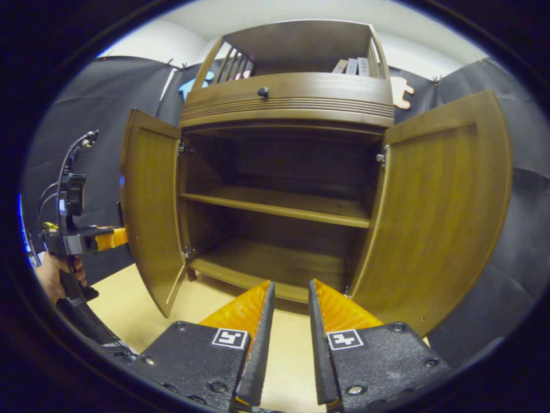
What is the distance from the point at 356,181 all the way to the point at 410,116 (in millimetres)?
680

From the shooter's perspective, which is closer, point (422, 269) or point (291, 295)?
point (422, 269)

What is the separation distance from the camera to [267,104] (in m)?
0.335

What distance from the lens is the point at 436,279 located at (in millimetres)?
121

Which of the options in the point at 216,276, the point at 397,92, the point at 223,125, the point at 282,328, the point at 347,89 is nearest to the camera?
the point at 347,89

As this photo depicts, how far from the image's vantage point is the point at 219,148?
62.4cm

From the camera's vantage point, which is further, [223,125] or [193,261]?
[193,261]

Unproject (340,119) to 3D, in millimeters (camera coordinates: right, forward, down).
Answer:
(118, 297, -188)

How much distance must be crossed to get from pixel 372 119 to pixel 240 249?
2.340 ft

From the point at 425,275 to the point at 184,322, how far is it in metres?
0.233

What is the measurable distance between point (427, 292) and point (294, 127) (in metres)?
0.390

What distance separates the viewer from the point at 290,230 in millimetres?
797

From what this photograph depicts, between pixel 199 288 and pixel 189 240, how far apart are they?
0.224m

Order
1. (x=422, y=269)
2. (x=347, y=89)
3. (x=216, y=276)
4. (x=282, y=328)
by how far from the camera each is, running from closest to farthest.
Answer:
(x=422, y=269) < (x=347, y=89) < (x=282, y=328) < (x=216, y=276)

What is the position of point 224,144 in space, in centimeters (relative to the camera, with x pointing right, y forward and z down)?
(-19.5, 64.0, -26.4)

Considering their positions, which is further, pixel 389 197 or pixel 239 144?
pixel 239 144

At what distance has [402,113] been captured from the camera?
0.727 meters

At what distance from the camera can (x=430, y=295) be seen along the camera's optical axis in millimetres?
122

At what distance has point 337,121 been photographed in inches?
11.89

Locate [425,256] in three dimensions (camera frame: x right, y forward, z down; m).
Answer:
(0.174, 0.154, 0.066)

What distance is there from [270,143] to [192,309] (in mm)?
743

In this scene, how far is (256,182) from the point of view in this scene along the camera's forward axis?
0.730 meters

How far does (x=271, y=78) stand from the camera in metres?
0.323
